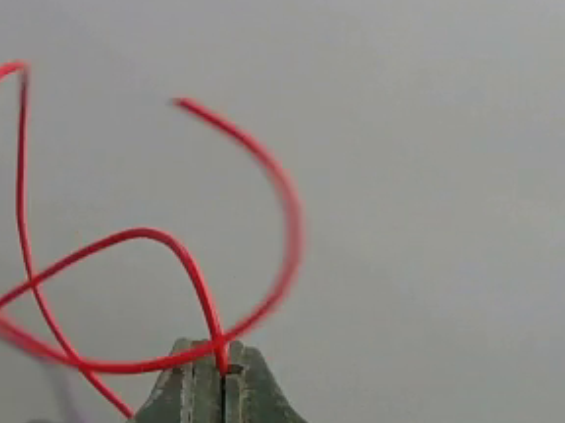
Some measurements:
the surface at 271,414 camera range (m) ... 0.102
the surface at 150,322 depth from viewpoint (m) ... 0.758
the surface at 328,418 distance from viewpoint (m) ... 0.755
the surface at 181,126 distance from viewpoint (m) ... 0.703
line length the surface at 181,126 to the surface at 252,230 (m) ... 0.115
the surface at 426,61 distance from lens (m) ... 0.656
